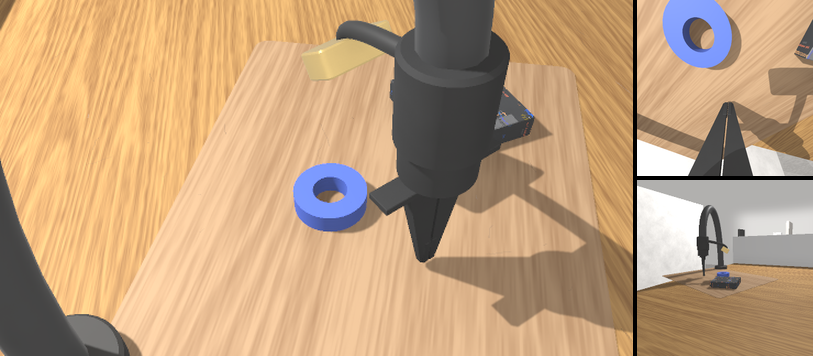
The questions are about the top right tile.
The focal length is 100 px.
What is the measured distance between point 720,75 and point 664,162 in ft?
1.560

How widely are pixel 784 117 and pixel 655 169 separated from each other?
19.45 inches

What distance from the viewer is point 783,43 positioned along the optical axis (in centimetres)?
11.7

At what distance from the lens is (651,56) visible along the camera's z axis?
0.456ft

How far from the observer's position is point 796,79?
14.2 centimetres

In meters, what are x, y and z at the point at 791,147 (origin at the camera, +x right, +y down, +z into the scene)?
(0.184, 0.166, 0.252)

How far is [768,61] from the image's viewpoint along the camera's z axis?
0.130 meters

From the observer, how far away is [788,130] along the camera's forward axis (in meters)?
0.212

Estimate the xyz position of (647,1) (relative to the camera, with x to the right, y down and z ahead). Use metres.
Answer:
(-0.078, -0.088, 0.108)

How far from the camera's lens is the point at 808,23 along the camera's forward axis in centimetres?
10.4

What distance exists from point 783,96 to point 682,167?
492 mm

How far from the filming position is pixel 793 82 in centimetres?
14.5

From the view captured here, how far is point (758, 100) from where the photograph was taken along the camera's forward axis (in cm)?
16.8

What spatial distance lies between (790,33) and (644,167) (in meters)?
0.581

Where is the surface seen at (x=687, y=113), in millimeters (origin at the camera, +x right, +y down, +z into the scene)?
(-69, 47, 193)

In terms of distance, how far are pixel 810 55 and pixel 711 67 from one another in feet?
0.399

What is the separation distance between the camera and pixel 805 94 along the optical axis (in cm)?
15.6

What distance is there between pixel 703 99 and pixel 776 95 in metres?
0.126
